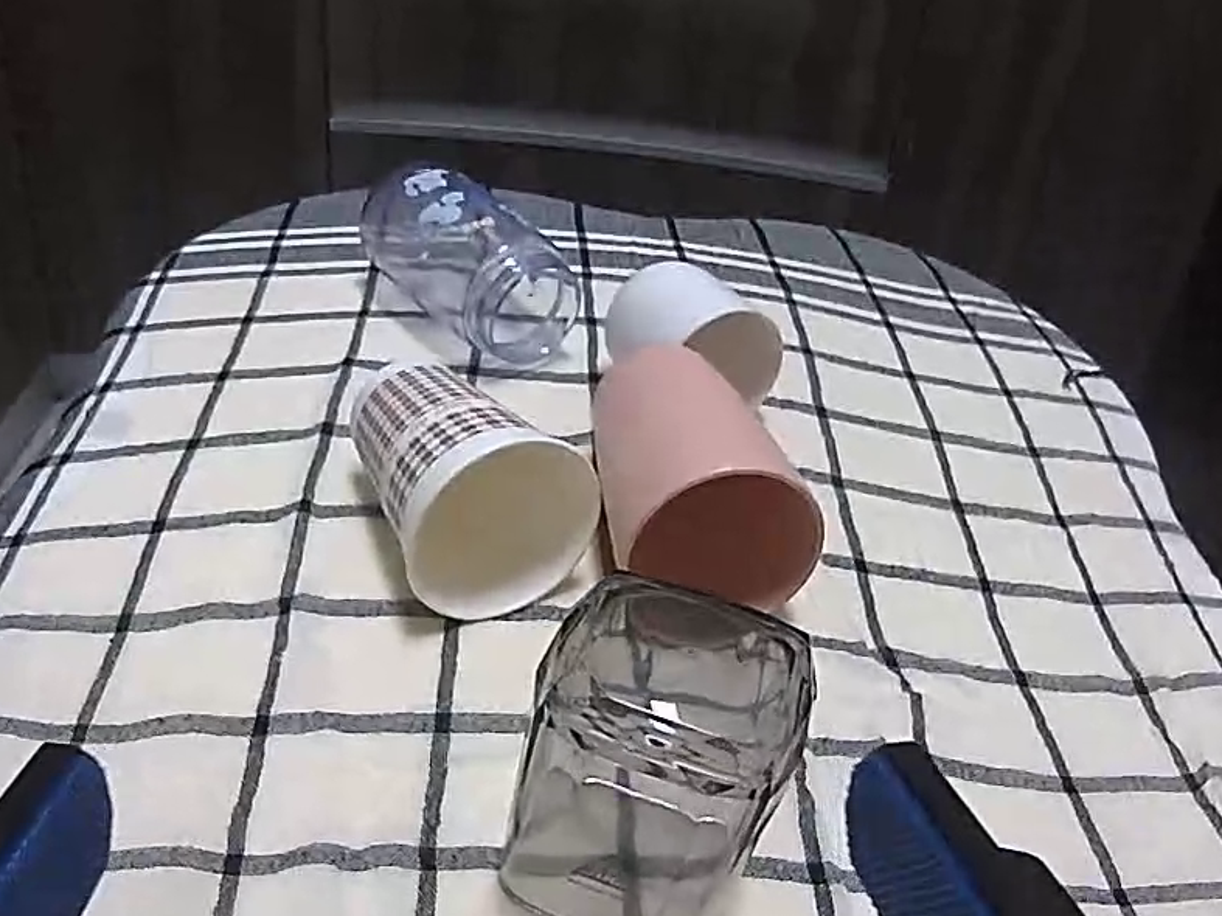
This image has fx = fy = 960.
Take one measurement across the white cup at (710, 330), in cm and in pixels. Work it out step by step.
Actual size ≈ 8.2 cm
Edges: (610, 299), (782, 353)
Apparent size = √((782 − 610)² + (353 − 299)²) = 180 px
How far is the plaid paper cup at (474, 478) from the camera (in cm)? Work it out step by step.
Actual size ≈ 6.7 cm
Edges: (382, 516), (567, 442)
Apparent size = √((567 − 382)² + (516 − 442)²) = 199 px
Distance = focal length × actual size ÷ apparent size = 960 × 6.7 ÷ 199 = 32.3 cm
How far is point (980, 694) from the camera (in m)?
0.320
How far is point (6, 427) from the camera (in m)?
1.047
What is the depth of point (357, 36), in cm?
86.7
